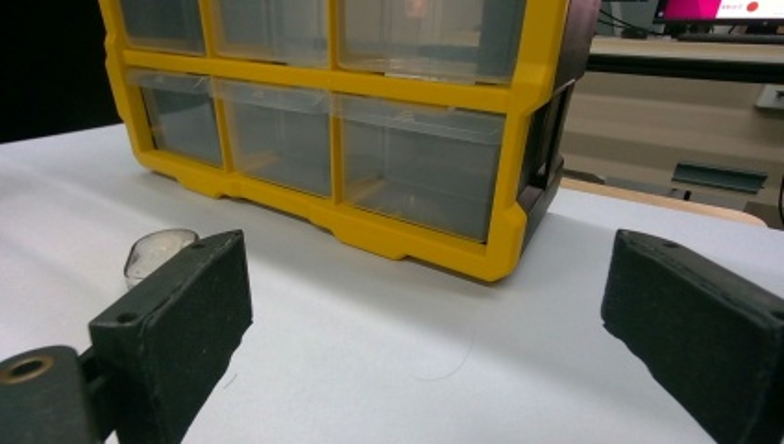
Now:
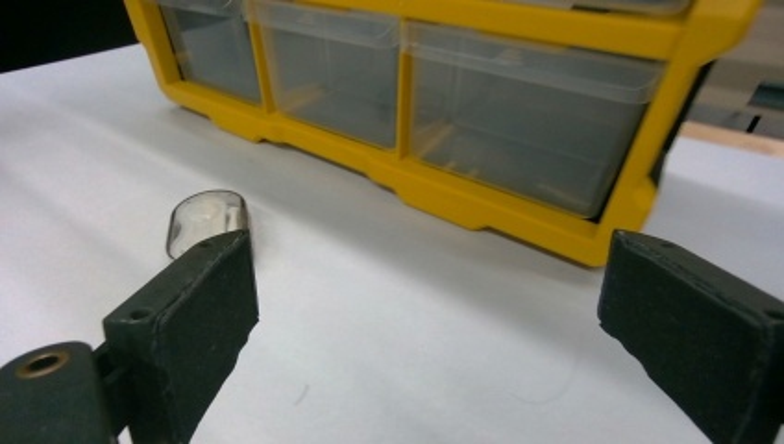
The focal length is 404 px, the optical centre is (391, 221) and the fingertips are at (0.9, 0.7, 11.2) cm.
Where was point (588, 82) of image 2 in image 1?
[459, 131]
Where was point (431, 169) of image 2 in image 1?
[362, 211]
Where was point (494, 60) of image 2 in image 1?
[395, 118]
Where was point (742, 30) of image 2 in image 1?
[543, 92]
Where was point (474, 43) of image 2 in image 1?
[382, 107]
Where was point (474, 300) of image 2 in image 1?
[389, 310]
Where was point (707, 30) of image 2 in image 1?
[522, 92]
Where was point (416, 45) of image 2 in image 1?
[341, 110]
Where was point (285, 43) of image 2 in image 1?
[247, 118]
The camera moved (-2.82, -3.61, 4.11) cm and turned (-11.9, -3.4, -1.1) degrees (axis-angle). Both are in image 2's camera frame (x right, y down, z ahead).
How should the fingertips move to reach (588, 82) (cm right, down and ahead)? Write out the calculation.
In image 1: (459, 131)
Lens distortion: small
With the camera's turn undone = (459, 131) rotated by (11.9, 3.4, 1.1) degrees = (493, 37)
Shift in x = 493 - 588 = -95 px
Pixels from centre = 493 - 391 = 102 px
Depth = (focal length * move right - pixels from centre * move ahead) / shift = (404 * (-2.82) - 102 * 4.11) / (-95) = (-1139.28 - 419.22) / (-95) = -1558.5 / (-95) = 16.4 cm
Right of the camera = (x - centre x) * depth / focal length = (588 - 391) * 16.4 / 404 = 8.0 cm
Down from the camera = (y - centre y) * depth / focal length = (82 - 221) * 16.4 / 404 = -5.6 cm
Offset = (right, down, depth) - fingertips = (8.0, -5.6, 16.4) - (0.9, 0.7, 11.2) = (7.1, -6.3, 5.2) cm
Would closing now pinch that exact spot? no
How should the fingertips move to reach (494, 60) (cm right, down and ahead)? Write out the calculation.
In image 1: (395, 118)
Lens distortion: small
With the camera's turn undone = (395, 118) rotated by (11.9, 3.4, 1.1) degrees = (423, 22)
Shift in x = 423 - 494 = -71 px
Pixels from centre = 423 - 391 = 32 px
Depth = (focal length * move right - pixels from centre * move ahead) / shift = (404 * (-2.82) - 32 * 4.11) / (-71) = (-1139.28 - 131.52) / (-71) = -1270.8 / (-71) = 17.9 cm
Right of the camera = (x - centre x) * depth / focal length = (494 - 391) * 17.9 / 404 = 4.6 cm
Down from the camera = (y - centre y) * depth / focal length = (60 - 221) * 17.9 / 404 = -7.1 cm
Offset = (right, down, depth) - fingertips = (4.6, -7.1, 17.9) - (0.9, 0.7, 11.2) = (3.7, -7.8, 6.7) cm
Would closing now pinch that exact spot? no
